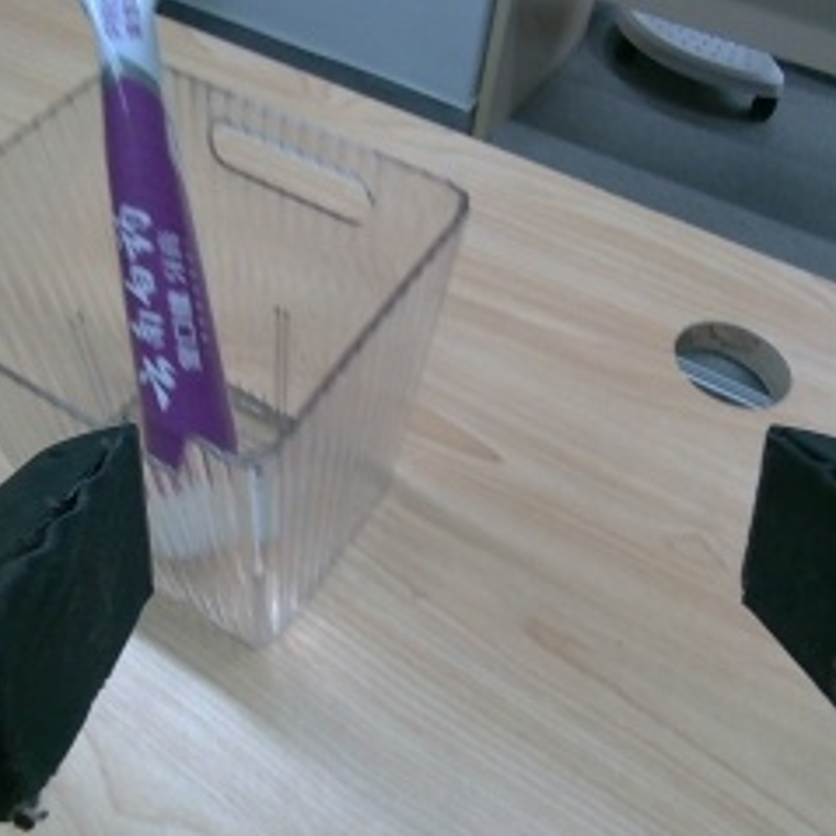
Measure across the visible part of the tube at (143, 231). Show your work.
Real size ≈ 1.9 cm
Edge pixels: (115, 237), (191, 223)
Size in the image = √((191 - 115)² + (237 - 223)²) = 77 px
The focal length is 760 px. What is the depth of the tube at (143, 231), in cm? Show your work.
Distance from the camera = focal length × real size / size in the image = 760 × 1.9 / 77 = 18.8 cm
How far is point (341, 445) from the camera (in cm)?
18.9
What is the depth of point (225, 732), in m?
0.211
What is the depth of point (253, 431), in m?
0.272
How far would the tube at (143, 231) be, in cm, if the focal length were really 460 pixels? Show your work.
Distance from the camera = focal length × real size / size in the image = 460 × 1.9 / 77 = 11.4 cm
